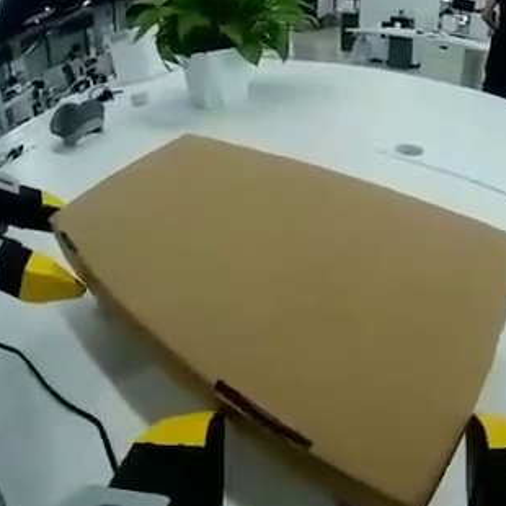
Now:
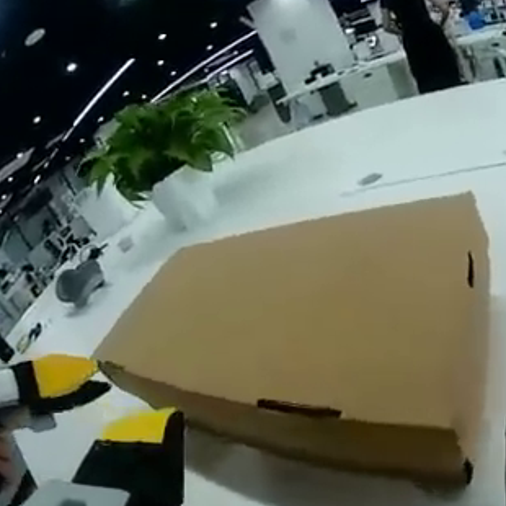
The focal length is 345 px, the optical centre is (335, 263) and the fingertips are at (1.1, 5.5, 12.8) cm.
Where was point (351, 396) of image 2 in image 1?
[322, 423]
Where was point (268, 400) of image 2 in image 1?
[229, 387]
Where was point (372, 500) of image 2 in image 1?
[291, 496]
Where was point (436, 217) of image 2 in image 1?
[484, 250]
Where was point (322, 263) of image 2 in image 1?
[344, 236]
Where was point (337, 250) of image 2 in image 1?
[365, 229]
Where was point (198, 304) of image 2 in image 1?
[185, 212]
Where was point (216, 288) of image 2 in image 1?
[212, 201]
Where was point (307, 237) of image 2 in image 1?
[336, 194]
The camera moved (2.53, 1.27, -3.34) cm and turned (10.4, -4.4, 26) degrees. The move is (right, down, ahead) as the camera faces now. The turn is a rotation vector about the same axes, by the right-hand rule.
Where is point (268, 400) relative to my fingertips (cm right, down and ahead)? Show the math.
Same point in image 1: (229, 387)
Lens distortion: large, but it mostly cancels out here
With the camera's turn undone = (229, 387) rotated by (-10.4, 4.4, -26) degrees = (332, 491)
Disparity in y = 491 - 400 = 91 px
Pixels from centre = 491 - 263 = 228 px
Depth = (focal length × move down - pixels from centre × move ahead) / disparity = (345 × 1.27 - 228 × (-3.34)) / 91 = (438.15 - (-761.52)) / 91 = 1199.67 / 91 = 13.2 cm
Right of the camera ≈ -2.8 cm
Down from the camera ≈ 5.6 cm
Offset = (right, down, depth) - fingertips = (-2.8, 5.6, 13.2) - (1.1, 5.5, 12.8) = (-3.9, 0.1, 0.4) cm
If I closed now, would that point be between the fingertips? maybe
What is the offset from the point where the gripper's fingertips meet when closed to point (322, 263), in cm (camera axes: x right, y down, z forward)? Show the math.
Same point in image 1: (344, 236)
Lens distortion: small
With the camera's turn undone = (344, 236) rotated by (-10.4, 4.4, -26) degrees = (371, 290)
Disparity in x = 371 - 322 = 49 px
Pixels from centre = 371 - 335 = 36 px
Depth = (focal length × move right - pixels from centre × move ahead) / disparity = (345 × 2.53 - 36 × (-3.34)) / 49 = (872.85 - (-120.24)) / 49 = 993.09 / 49 = 20.3 cm
Right of the camera = (x - centre x) × depth / focal length = (322 - 335) × 20.3 / 345 = -0.8 cm
Down from the camera = (y - centre y) × depth / focal length = (263 - 263) × 20.3 / 345 = 0.0 cm
Offset = (right, down, depth) - fingertips = (-0.8, 0.0, 20.3) - (1.1, 5.5, 12.8) = (-1.9, -5.5, 7.5) cm
If I closed now, would that point be between the fingertips? no
